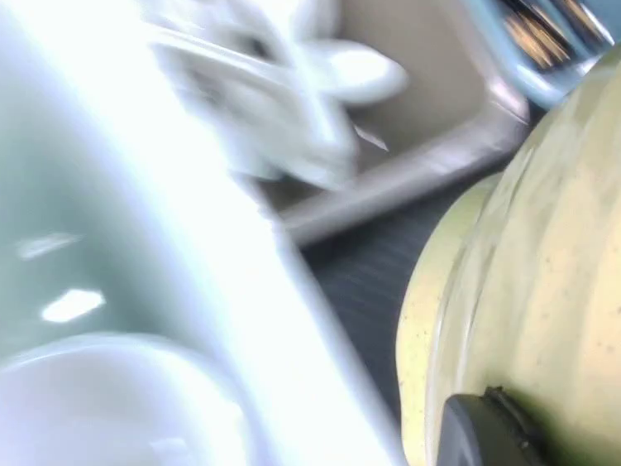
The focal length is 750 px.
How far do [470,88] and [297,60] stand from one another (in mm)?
105

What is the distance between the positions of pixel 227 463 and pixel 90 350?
8.1 cm

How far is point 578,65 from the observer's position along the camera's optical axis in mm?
573

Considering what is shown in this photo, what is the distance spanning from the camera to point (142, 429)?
1.098ft

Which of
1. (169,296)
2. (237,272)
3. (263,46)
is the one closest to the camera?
(237,272)

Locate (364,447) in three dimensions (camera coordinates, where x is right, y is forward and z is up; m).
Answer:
(0.020, 0.286, -0.082)

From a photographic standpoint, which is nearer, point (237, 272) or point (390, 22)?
point (237, 272)

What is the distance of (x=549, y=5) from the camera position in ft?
1.931

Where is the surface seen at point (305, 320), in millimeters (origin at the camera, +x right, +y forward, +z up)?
(-2, 292, -34)

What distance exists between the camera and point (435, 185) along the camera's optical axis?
0.423 meters

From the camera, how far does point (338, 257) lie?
467 mm

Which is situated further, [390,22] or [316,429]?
[390,22]

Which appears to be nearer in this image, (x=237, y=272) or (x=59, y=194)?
(x=237, y=272)

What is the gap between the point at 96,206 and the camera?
0.410m

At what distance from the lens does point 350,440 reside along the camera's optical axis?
29.1cm

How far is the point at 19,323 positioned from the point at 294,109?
20.6cm

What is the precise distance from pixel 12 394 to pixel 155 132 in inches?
4.93

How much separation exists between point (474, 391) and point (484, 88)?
1.173ft

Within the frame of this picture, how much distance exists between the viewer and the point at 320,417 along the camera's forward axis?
302 millimetres

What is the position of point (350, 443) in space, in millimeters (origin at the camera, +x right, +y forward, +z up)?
(15, 291, -82)

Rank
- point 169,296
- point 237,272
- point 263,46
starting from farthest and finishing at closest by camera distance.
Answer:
point 263,46, point 169,296, point 237,272

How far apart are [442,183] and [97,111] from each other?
7.54 inches

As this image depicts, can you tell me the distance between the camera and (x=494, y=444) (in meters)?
0.100
